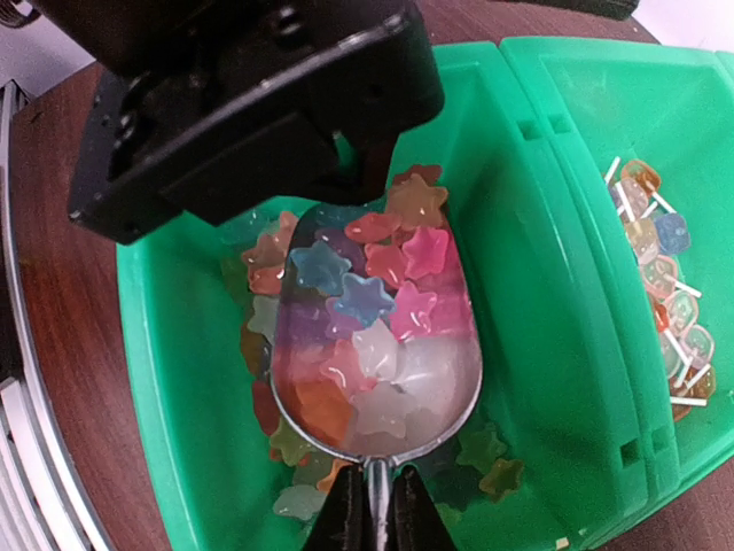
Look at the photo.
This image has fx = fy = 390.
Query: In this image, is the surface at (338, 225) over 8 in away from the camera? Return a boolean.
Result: False
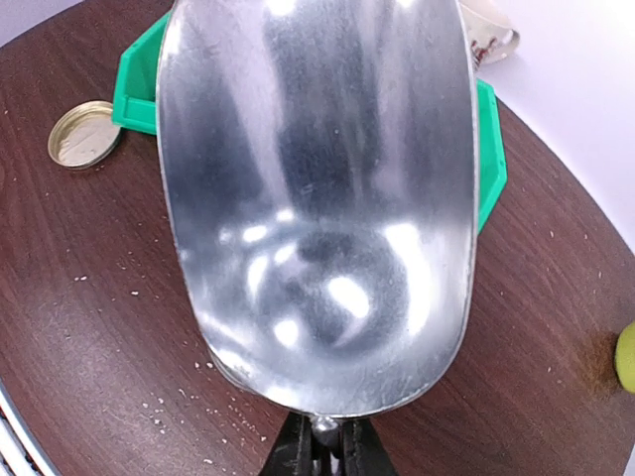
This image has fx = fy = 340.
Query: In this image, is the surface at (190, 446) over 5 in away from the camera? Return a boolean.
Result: True
